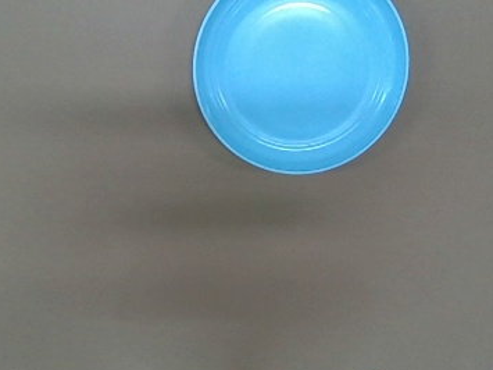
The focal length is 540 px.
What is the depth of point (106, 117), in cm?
52.8
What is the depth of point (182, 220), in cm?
56.5
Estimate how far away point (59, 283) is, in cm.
58.9
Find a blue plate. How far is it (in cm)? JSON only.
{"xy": [303, 52], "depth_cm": 50.4}
